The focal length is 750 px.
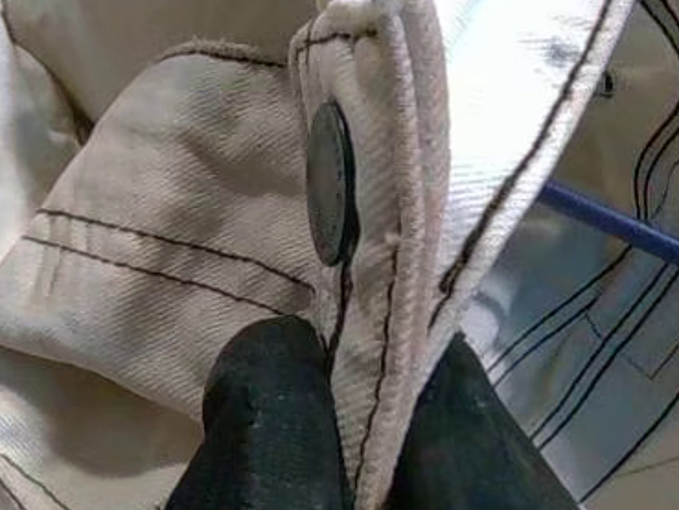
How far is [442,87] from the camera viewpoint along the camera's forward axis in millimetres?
68

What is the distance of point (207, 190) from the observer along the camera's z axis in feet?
0.391

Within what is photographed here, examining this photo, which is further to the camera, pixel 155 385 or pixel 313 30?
pixel 155 385

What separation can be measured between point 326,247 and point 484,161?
0.018 meters

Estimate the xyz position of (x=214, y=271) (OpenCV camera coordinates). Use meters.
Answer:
(-0.020, 0.003, 0.115)

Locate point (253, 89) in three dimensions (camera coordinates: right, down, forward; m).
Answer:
(-0.014, -0.026, 0.118)

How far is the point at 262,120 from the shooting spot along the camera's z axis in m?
0.116

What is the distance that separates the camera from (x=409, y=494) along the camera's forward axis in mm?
63

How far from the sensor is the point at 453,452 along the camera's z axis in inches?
2.48

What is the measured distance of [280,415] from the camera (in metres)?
0.064

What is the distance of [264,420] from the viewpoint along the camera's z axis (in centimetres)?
6.3

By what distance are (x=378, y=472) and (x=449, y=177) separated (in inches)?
1.06

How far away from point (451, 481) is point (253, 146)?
69mm

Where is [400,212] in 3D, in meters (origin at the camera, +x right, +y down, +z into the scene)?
(0.005, -0.004, 0.067)

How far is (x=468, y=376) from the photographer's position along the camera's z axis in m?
0.070

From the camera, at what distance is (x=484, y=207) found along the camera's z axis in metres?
0.072

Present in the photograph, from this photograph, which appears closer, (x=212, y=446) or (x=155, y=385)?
(x=212, y=446)

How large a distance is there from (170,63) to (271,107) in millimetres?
27

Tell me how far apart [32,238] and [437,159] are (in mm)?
102

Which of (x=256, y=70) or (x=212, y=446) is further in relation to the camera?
(x=256, y=70)
